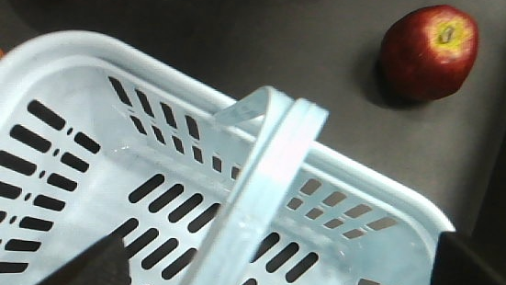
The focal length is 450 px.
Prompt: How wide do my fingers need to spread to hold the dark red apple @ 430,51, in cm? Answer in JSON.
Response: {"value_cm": 7.6}

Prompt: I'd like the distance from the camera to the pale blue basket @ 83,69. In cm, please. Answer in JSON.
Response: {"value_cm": 26.0}

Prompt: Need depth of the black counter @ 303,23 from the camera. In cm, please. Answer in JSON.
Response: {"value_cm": 43.1}

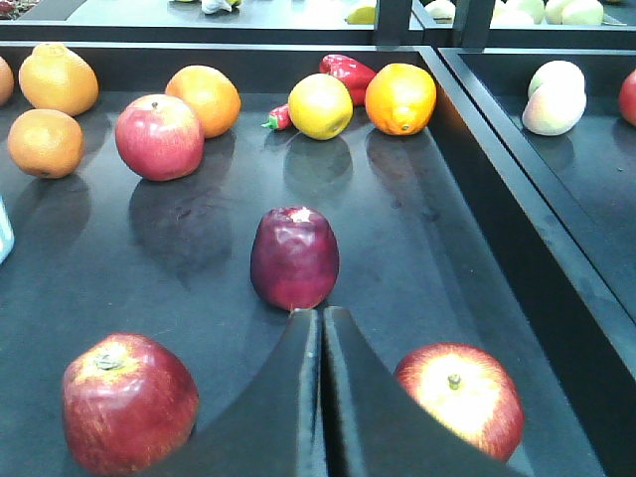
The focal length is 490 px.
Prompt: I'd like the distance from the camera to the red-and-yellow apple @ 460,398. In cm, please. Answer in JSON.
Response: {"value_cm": 27.5}

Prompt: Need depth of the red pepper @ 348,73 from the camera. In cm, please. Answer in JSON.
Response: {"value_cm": 72.4}

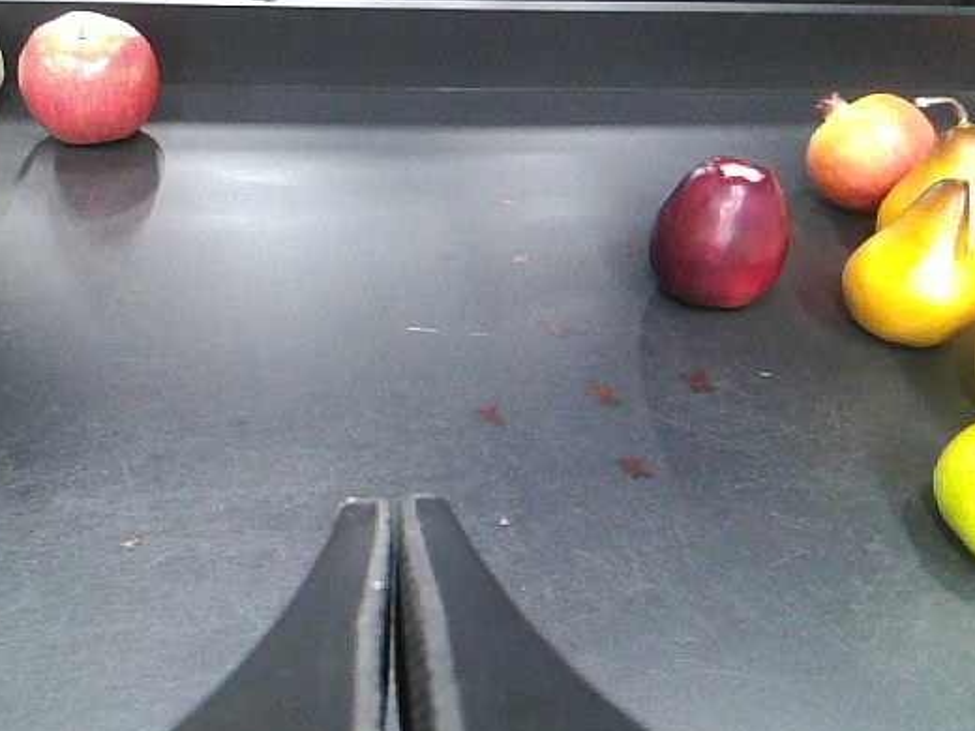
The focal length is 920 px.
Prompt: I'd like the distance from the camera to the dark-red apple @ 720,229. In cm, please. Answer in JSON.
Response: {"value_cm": 52.2}

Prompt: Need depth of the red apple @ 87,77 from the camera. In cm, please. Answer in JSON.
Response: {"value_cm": 67.1}

